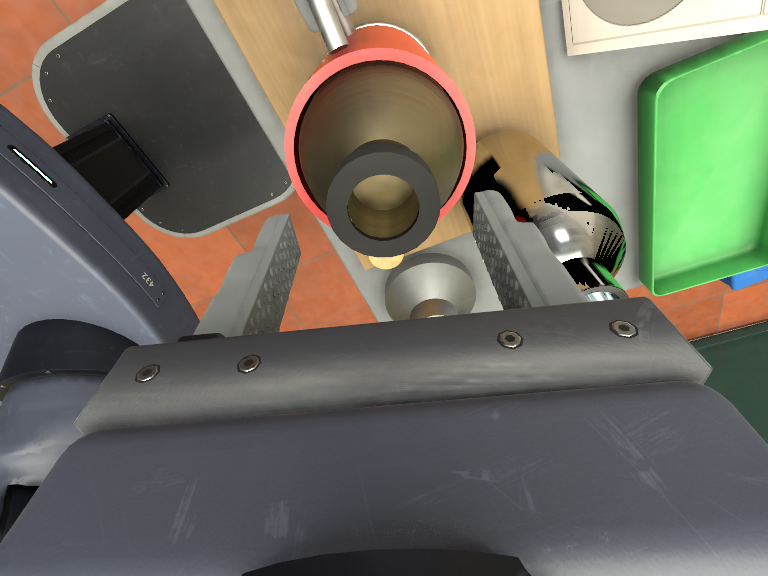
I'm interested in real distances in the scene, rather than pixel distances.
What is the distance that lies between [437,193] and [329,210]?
0.048m

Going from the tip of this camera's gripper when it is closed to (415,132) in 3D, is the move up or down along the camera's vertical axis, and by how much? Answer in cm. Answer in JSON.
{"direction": "up", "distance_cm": 4.9}

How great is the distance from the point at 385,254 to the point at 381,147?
0.049 metres

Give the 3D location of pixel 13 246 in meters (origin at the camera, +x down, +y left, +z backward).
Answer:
(-0.038, 0.335, -0.343)

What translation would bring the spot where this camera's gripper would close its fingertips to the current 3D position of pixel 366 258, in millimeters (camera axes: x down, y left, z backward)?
(-9, 22, -310)

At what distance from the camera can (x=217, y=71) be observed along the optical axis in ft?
2.552

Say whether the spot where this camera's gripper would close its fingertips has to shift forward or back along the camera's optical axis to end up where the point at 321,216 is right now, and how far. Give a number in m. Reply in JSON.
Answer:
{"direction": "forward", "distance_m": 0.080}

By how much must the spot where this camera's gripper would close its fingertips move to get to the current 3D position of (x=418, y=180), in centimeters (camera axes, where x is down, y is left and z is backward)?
(-1.8, -1.5, 0.1)

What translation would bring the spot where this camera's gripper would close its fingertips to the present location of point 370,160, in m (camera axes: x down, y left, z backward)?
(-0.025, 0.005, 0.007)

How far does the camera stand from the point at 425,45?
0.334 metres

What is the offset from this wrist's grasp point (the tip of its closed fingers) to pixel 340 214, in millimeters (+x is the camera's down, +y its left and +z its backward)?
(-6, 19, -8)

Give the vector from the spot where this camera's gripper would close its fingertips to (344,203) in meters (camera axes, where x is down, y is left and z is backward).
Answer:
(-0.010, 0.017, -0.005)

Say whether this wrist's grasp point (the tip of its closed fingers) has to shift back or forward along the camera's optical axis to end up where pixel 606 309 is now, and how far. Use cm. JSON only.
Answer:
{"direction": "back", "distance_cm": 8.7}

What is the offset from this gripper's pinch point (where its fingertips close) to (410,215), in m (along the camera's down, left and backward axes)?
(-0.008, -0.013, -0.023)

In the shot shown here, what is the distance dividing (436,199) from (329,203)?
1.85 inches

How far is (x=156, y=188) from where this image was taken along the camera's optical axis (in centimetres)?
89.0

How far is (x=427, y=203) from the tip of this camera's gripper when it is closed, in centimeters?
2.3

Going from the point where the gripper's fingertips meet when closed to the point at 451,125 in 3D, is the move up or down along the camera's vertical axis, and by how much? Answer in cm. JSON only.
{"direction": "up", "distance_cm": 5.7}

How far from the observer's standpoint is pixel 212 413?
0.066m

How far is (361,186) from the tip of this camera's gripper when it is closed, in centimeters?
4.4
